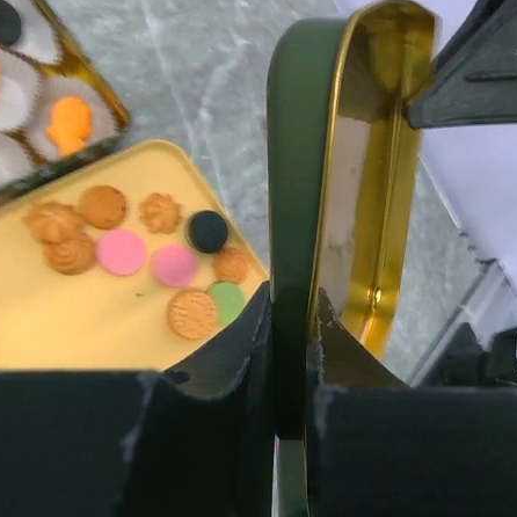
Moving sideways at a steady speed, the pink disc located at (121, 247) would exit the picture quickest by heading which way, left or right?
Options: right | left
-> left
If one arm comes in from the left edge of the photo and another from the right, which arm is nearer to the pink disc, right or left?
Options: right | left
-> left
